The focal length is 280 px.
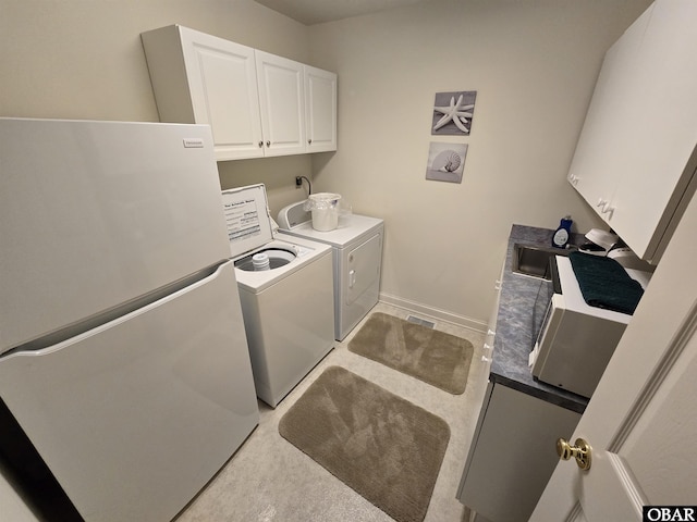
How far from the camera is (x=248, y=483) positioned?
1435mm

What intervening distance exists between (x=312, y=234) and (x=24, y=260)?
1560 millimetres

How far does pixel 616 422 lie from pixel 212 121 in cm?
185

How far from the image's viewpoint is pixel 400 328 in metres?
2.55

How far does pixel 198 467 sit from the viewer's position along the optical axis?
131cm

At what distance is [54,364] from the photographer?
0.78m

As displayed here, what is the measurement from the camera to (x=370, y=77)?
86.9 inches

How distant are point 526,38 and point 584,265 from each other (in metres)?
1.56

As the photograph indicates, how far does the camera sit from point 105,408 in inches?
35.7

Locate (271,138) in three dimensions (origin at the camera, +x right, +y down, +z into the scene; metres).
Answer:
(-0.51, -0.81, 1.84)

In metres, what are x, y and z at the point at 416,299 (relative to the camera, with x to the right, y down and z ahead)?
(0.66, 0.38, 2.73)

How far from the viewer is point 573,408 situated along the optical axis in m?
0.86

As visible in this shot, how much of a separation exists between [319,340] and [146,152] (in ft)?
5.09

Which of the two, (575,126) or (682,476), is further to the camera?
(575,126)

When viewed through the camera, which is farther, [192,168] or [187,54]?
[187,54]

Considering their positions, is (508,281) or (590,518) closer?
(590,518)

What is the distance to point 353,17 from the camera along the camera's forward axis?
2115 mm

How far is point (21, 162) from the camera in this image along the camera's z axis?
2.17 ft

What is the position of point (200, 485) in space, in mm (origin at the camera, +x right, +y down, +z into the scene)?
(-715, 1090, 1354)

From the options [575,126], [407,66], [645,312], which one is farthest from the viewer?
[407,66]

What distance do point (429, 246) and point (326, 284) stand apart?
3.51ft

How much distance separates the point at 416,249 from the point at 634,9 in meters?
1.84

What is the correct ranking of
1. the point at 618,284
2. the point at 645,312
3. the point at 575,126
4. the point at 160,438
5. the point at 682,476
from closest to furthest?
1. the point at 682,476
2. the point at 645,312
3. the point at 618,284
4. the point at 160,438
5. the point at 575,126
